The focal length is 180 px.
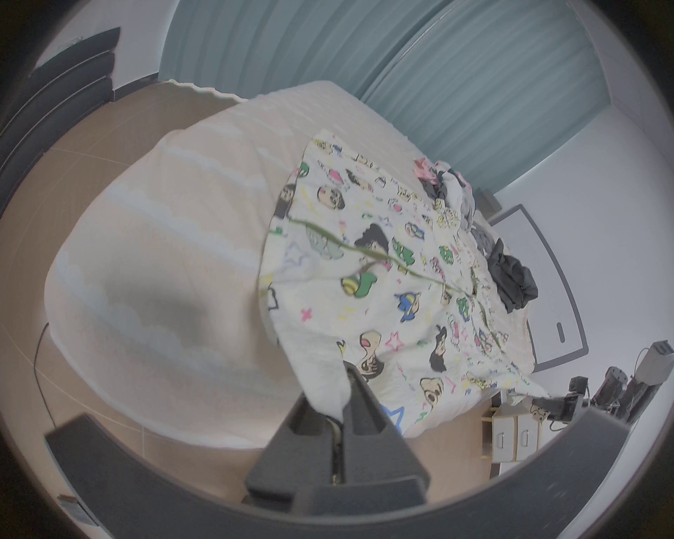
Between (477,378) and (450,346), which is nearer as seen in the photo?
(450,346)

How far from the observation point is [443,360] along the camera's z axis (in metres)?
0.184

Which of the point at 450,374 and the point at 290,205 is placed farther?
the point at 450,374

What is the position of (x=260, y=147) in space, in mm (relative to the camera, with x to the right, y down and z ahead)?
(-100, -160, 202)

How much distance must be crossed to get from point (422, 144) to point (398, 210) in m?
1.450

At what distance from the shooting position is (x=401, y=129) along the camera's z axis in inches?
46.00

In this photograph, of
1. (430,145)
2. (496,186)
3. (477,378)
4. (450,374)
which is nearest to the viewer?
(450,374)

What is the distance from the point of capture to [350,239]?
0.640 ft

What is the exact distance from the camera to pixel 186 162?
0.438 feet

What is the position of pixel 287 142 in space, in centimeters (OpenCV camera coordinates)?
(-7.4, -19.3, 23.7)

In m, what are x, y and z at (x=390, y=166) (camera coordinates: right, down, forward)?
(0.152, -0.290, 0.458)

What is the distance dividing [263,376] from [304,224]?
0.132 m

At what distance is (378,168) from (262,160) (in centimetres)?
26.3

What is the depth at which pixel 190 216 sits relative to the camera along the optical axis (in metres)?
0.118

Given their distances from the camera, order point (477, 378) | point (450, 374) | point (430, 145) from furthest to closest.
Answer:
point (430, 145) > point (477, 378) > point (450, 374)

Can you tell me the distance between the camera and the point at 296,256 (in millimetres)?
148

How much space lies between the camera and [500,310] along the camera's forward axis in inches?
21.29

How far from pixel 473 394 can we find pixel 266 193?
1.442 feet

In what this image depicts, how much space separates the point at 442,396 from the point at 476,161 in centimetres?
199.6

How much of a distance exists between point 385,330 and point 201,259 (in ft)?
0.512

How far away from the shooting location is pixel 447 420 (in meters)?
0.230

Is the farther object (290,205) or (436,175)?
(436,175)

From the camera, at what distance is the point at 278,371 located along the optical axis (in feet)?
0.351
